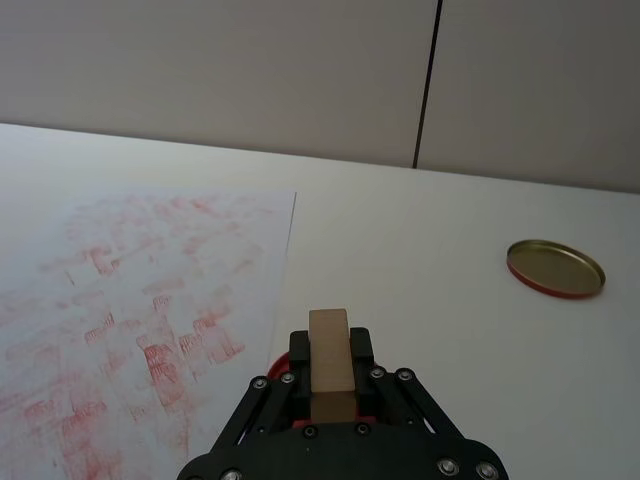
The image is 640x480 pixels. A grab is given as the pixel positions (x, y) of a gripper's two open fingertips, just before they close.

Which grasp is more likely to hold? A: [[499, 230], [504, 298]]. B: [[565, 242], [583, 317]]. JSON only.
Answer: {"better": "B", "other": "slips"}

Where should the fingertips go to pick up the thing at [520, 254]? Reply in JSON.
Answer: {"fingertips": [[492, 248], [619, 297]]}

